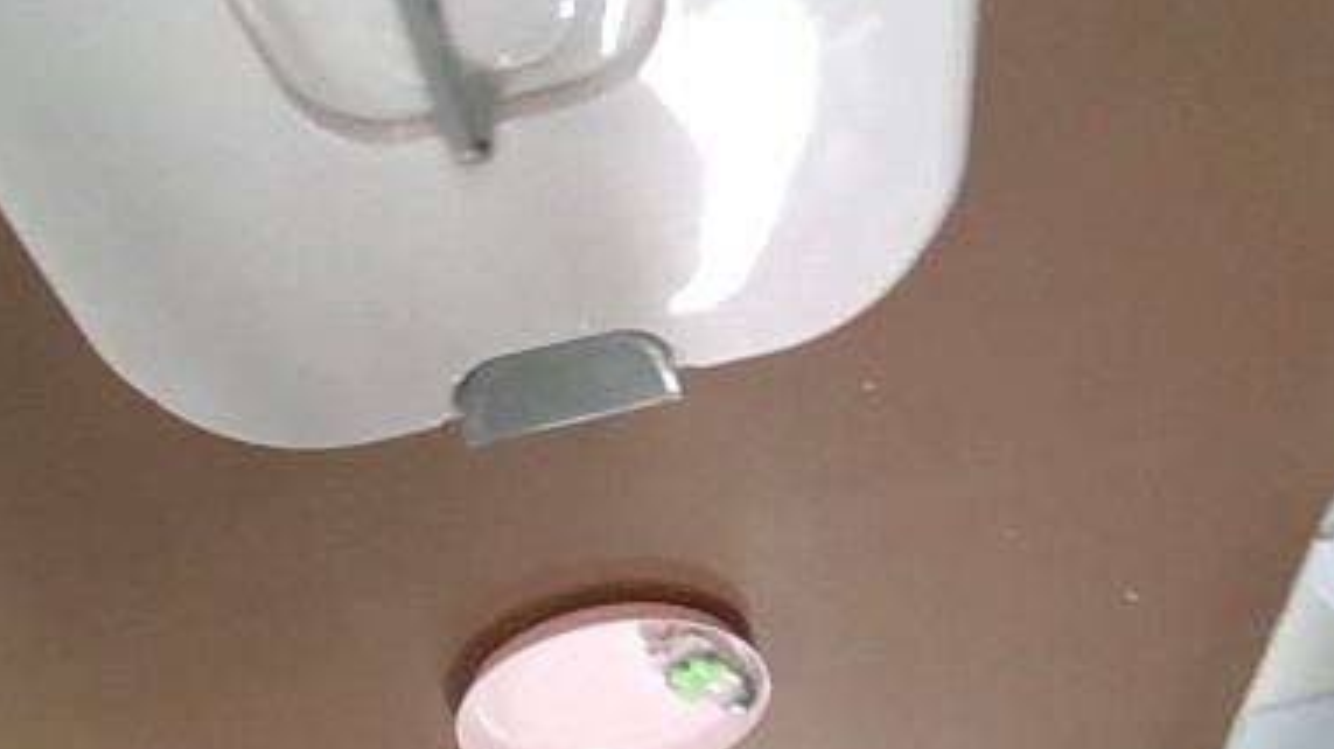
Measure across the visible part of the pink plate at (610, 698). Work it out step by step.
Actual size ≈ 18.3 cm
Edge pixels: (456, 730), (765, 668)
Size in pixels = √((765 - 456)² + (730 - 668)²) = 315 px
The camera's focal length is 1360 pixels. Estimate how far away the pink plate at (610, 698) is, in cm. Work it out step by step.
Distance from the camera = focal length × actual size / size in pixels = 1360 × 18.3 / 315 = 79.0 cm
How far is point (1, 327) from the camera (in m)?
0.529
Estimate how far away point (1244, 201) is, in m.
0.604
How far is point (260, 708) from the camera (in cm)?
76.1
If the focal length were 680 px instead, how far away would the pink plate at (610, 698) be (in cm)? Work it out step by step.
Distance from the camera = focal length × actual size / size in pixels = 680 × 18.3 / 315 = 39.5 cm
